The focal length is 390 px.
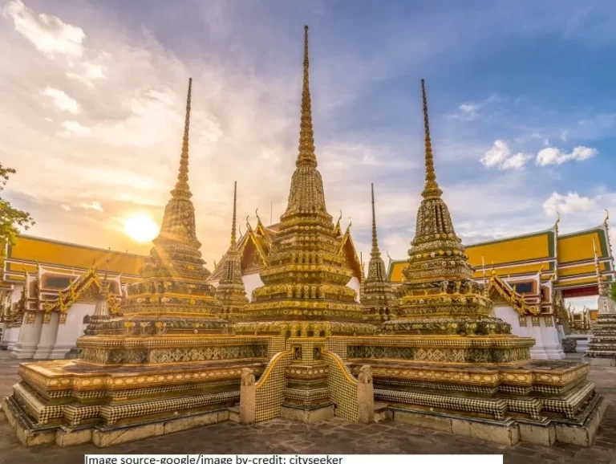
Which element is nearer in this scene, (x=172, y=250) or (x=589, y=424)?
(x=589, y=424)

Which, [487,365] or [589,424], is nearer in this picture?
[589,424]

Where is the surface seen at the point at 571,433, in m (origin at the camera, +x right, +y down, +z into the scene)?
(3.71, 2.83, 5.50)

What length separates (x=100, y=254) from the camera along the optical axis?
40906mm

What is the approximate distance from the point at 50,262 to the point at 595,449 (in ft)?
139

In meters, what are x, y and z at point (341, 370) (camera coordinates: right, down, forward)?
(0.60, 2.51, 7.09)

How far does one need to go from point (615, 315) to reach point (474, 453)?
69.2 ft

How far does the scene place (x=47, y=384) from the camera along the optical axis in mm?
5598

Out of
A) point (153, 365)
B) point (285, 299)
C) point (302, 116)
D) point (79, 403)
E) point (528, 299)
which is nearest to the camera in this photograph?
point (79, 403)

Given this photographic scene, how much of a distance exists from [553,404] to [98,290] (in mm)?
27009

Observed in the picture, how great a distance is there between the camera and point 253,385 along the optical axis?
6.52 meters

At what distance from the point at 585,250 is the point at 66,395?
3589cm

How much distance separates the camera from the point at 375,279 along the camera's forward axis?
17.1 meters

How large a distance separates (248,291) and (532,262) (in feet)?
76.0

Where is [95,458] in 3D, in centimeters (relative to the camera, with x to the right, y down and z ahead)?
(-251, 269, 463)

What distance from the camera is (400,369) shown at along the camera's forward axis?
23.7ft

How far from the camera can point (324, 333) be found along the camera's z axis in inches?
312

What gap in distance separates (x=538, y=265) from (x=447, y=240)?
88.6 feet

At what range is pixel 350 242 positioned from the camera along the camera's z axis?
29453 mm

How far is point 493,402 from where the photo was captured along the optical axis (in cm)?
591

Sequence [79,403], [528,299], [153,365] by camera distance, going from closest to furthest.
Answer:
[79,403] < [153,365] < [528,299]

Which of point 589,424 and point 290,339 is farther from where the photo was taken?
point 290,339

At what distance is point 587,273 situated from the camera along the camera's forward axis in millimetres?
30078
